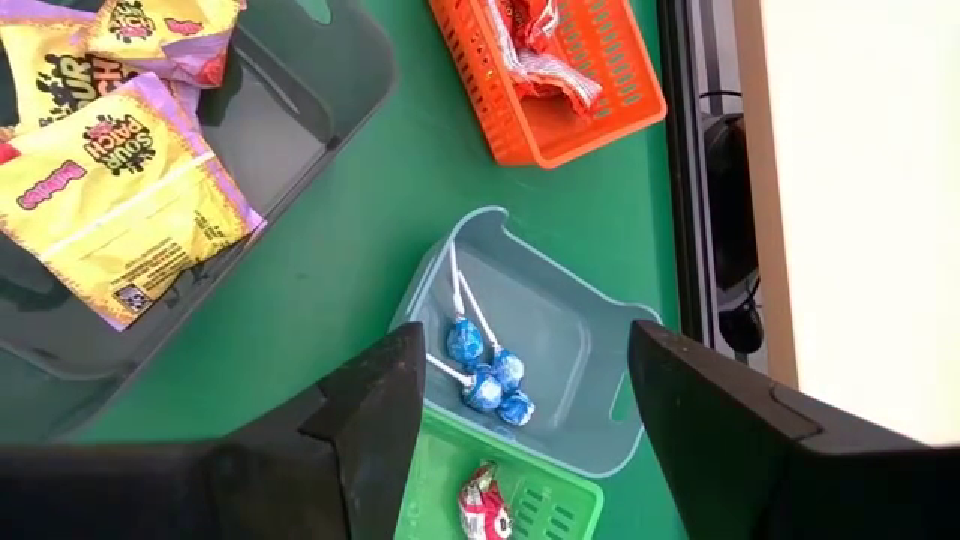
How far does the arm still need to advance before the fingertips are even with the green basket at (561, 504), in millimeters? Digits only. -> 116
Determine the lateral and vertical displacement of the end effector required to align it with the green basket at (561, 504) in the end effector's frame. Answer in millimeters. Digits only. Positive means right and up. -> 37, -168
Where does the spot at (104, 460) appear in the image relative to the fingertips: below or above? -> below
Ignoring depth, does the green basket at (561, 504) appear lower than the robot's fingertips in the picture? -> yes
